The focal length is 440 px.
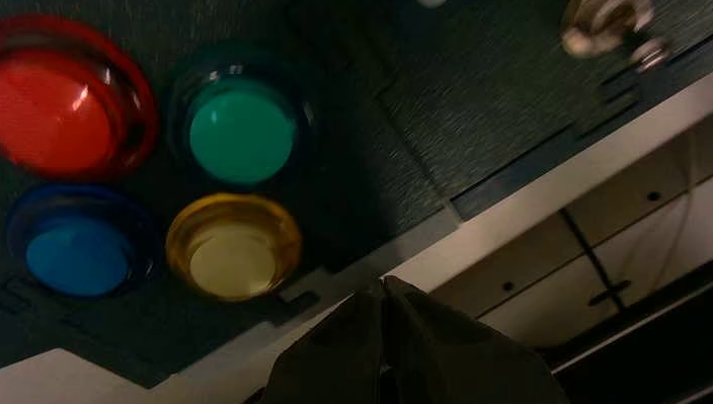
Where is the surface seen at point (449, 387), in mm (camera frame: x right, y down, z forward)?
(16, 31, 73)

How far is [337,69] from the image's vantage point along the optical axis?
94 millimetres

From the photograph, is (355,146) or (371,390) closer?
(371,390)

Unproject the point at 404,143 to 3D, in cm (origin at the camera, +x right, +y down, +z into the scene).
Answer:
(1.2, -1.4, 10.8)

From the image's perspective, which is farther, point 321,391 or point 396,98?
point 396,98

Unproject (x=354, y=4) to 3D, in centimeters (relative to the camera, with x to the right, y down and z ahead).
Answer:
(0.0, -3.9, 8.8)

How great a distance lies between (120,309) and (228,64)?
0.078 metres

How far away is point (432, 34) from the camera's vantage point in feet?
0.309

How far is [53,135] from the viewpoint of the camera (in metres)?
0.082

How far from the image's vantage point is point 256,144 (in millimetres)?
91

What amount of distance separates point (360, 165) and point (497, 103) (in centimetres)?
3.6

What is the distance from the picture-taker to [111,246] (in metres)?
0.097

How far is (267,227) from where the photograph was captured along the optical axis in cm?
10.5

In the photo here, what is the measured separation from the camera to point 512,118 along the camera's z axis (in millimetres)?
110

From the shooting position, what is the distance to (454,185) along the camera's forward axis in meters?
0.118

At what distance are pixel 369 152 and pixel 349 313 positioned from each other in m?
0.039

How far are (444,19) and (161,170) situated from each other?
7.0 centimetres

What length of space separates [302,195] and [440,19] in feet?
0.168

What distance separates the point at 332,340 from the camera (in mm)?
89

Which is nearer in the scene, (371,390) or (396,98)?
(371,390)
